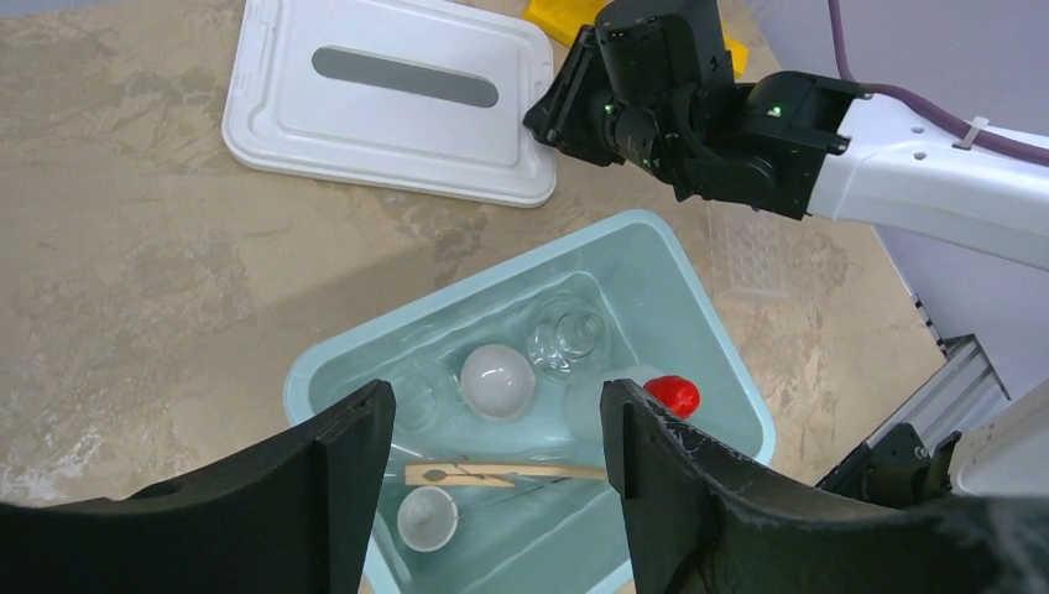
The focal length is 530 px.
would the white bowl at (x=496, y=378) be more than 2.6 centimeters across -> Yes.
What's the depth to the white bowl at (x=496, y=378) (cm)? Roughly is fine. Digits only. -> 45
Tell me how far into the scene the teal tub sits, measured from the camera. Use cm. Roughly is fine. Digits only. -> 42
